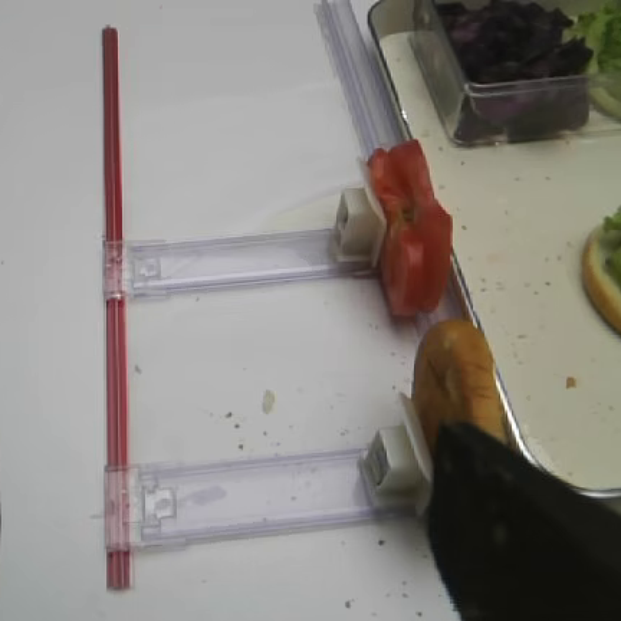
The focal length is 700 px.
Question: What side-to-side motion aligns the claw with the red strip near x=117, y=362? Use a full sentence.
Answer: The left/right displacement of the red strip near x=117, y=362 relative to the tool tip is 4.3 cm left.

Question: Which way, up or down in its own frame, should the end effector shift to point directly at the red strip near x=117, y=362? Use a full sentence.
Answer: For pointing at the red strip near x=117, y=362, the required vertical shift in the end effector's frame is down.

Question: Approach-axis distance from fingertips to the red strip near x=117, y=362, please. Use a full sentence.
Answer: Projected onto the approach axis, the distance from the fingertips to the red strip near x=117, y=362 comes to 20.3 cm.

